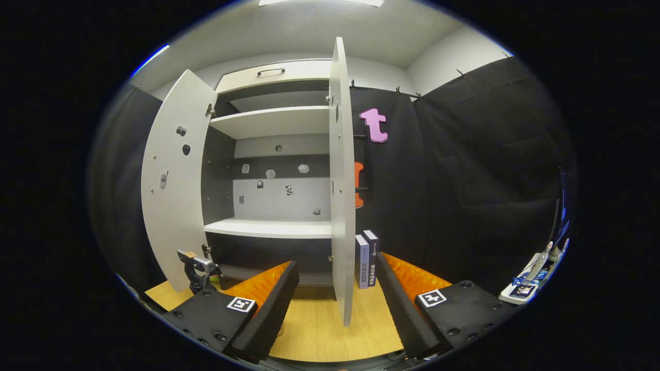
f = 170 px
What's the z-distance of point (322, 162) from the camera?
Approx. 77.9cm

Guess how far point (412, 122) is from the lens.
Approx. 99.0cm

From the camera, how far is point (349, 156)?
Approx. 24.5cm

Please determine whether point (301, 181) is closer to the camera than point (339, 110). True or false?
False

